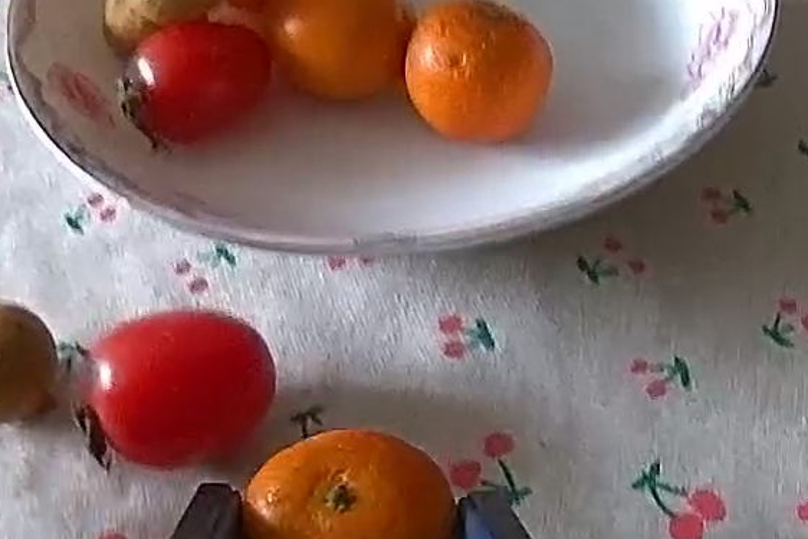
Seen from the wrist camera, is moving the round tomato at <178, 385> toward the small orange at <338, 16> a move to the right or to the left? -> right
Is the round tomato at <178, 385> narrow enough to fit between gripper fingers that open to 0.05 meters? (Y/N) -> Y
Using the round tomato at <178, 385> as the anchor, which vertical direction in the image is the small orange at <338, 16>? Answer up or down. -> up
